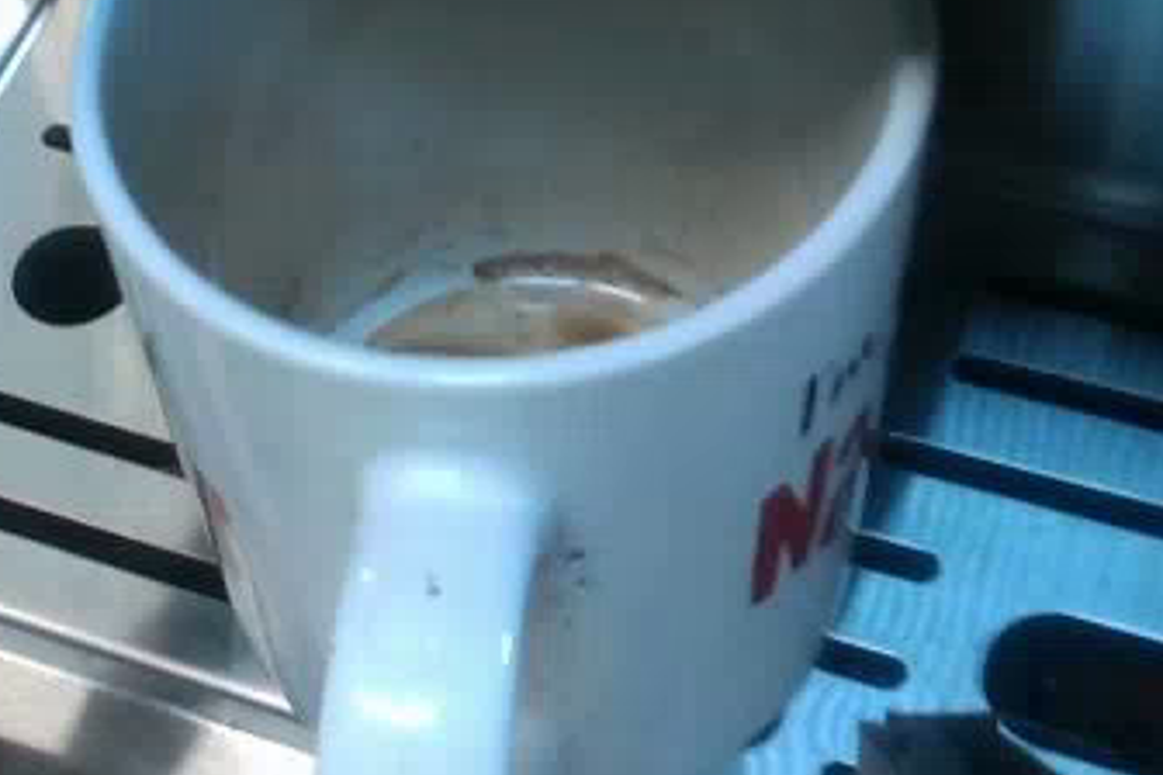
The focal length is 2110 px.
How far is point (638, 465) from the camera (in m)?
0.187
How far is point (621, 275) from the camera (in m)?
0.260
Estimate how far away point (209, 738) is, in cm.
26.1
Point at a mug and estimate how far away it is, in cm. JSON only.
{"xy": [500, 129], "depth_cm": 24.8}
